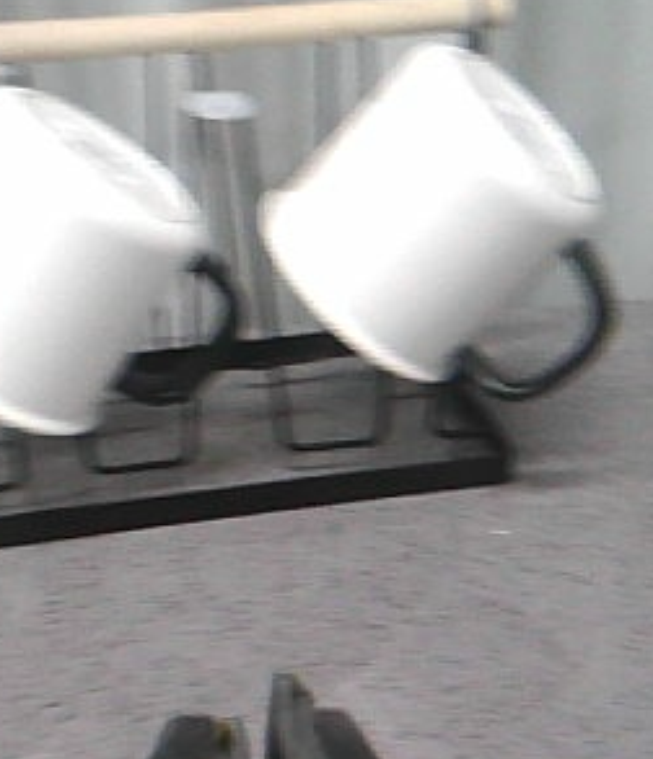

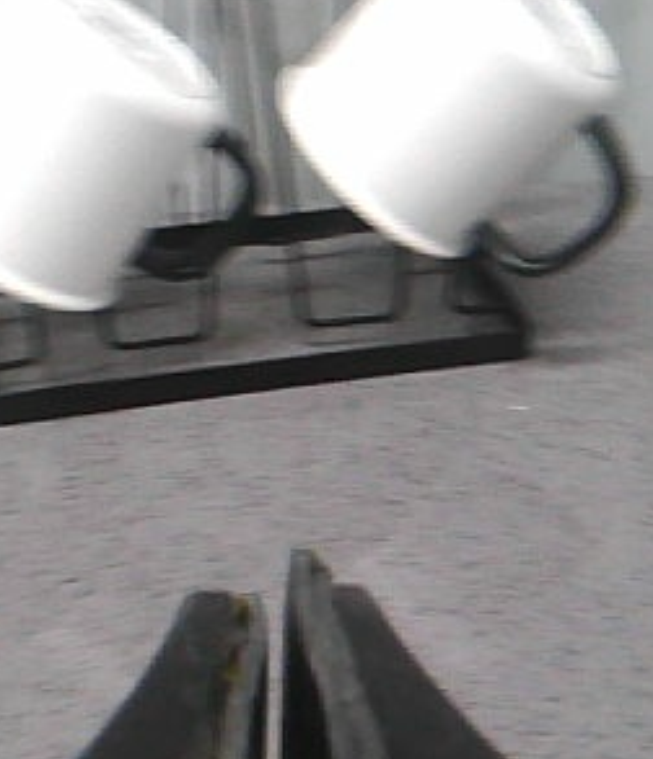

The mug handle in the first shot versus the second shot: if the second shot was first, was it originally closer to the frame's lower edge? no
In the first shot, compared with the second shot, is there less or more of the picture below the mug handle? less
